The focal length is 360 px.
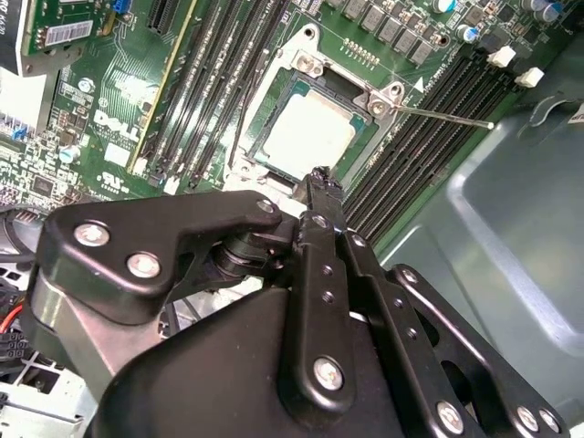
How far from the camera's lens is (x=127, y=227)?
0.248 feet

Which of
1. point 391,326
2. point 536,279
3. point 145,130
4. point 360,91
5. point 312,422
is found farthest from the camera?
point 360,91

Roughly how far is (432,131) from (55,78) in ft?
0.692

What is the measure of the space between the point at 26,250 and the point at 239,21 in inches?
8.29

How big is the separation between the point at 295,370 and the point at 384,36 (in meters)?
0.171

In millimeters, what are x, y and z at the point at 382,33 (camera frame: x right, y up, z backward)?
(46, 91, -178)

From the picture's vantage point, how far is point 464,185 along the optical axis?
0.219 meters

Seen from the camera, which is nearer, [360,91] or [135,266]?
[135,266]

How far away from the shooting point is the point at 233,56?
18.7 cm

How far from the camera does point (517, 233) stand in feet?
0.561

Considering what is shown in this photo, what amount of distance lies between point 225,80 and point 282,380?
0.169 meters

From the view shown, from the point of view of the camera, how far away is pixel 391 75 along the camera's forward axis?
19.4 cm

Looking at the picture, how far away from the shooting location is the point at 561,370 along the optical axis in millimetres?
126

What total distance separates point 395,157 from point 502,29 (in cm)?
8.2

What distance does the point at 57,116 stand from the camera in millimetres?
206

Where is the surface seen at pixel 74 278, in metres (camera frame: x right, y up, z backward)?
(-0.039, -0.011, -0.065)

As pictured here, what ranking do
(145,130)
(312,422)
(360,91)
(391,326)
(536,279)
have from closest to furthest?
(312,422) < (391,326) < (536,279) < (145,130) < (360,91)

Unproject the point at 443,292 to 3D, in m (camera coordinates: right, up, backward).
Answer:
(0.082, -0.040, -0.193)

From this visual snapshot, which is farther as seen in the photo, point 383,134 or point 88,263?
point 383,134

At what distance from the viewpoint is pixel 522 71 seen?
0.578 feet

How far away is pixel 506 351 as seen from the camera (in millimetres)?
147

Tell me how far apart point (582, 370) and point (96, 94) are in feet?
0.826

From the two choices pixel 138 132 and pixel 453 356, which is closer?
pixel 453 356
